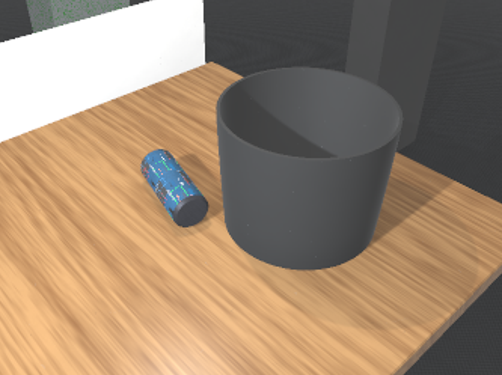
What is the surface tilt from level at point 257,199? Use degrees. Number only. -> 87
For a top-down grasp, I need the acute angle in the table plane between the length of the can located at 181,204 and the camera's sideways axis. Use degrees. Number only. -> 61
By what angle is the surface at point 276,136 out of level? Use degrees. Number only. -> 87
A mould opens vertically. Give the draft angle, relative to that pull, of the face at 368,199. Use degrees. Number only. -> 3
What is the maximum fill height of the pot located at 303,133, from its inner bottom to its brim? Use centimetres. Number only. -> 17.3
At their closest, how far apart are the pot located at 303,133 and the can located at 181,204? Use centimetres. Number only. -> 2.0
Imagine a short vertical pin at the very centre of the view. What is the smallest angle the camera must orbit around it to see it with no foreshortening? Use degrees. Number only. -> 38
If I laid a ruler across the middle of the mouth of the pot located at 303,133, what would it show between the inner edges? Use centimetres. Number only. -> 21.9
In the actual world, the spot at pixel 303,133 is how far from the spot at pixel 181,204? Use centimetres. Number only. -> 22.1
